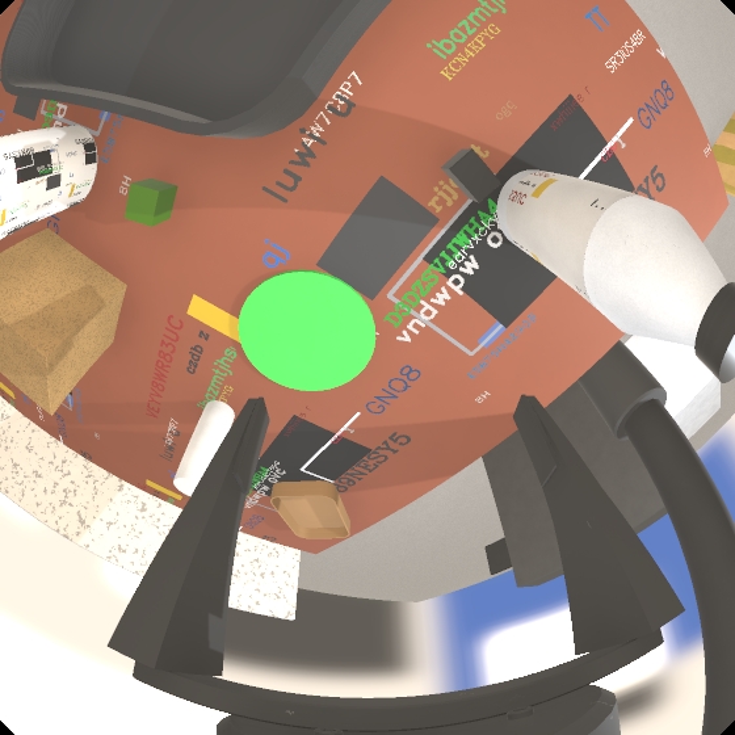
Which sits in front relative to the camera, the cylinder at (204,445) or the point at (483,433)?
the cylinder at (204,445)
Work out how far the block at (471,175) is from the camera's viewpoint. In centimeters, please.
14.6 cm
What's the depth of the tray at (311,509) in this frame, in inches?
15.5 in
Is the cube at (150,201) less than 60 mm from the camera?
no
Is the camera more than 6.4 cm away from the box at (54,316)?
yes
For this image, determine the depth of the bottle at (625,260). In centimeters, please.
7.9 cm
